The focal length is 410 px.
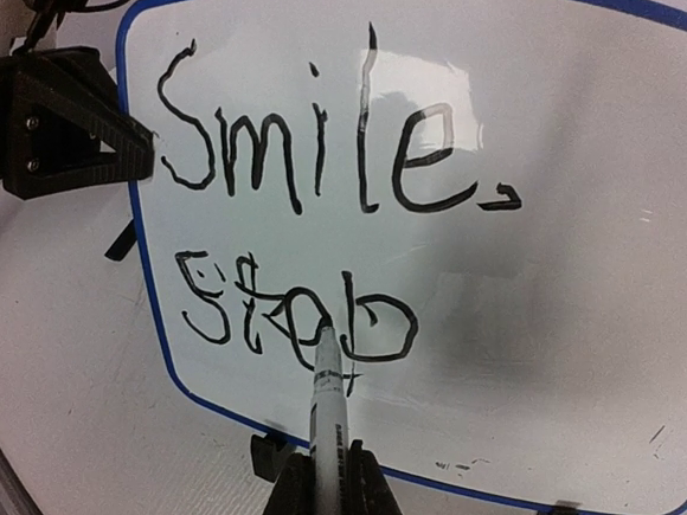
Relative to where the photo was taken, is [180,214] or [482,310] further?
[180,214]

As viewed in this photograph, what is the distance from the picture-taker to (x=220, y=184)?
149 mm

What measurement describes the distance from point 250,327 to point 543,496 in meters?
0.16

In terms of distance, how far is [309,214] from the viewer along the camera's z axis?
5.54 inches

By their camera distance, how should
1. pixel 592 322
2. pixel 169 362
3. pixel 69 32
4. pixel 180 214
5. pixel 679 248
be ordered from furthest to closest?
pixel 69 32
pixel 169 362
pixel 180 214
pixel 592 322
pixel 679 248

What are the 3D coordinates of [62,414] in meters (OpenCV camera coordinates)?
(-0.215, 0.121, 0.245)

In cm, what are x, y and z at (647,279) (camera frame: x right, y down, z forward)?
(9.8, 0.7, 10.6)

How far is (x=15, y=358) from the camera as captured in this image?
10.88 inches

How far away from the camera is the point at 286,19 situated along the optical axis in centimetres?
11.3

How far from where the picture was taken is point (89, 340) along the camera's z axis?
0.904 feet

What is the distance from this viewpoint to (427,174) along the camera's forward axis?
121 mm

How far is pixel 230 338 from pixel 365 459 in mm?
115

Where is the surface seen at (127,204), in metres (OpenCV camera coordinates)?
(-0.202, -0.051, 0.345)

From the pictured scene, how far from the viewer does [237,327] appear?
178 mm

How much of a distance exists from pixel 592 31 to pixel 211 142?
0.431 feet

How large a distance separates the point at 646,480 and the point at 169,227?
249 millimetres

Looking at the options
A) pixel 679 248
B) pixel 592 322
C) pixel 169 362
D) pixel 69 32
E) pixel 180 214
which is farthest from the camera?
pixel 69 32

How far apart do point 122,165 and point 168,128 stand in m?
0.03

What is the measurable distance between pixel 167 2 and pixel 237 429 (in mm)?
228

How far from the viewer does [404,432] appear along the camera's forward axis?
6.70 inches

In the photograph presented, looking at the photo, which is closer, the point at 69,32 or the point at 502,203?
the point at 502,203

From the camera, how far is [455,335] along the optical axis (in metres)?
0.14

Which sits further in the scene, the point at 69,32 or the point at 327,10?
the point at 69,32
